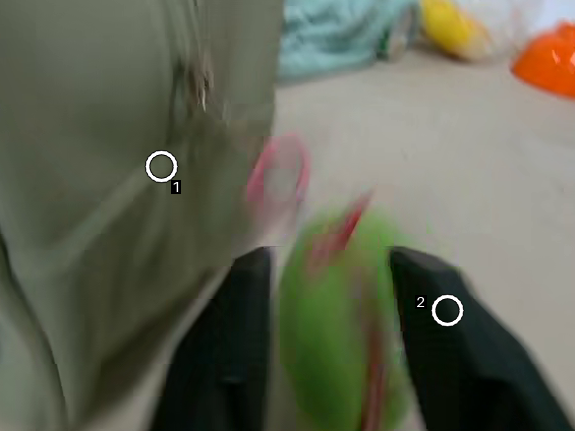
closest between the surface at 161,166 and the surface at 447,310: The surface at 447,310
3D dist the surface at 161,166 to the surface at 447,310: 0.08 meters
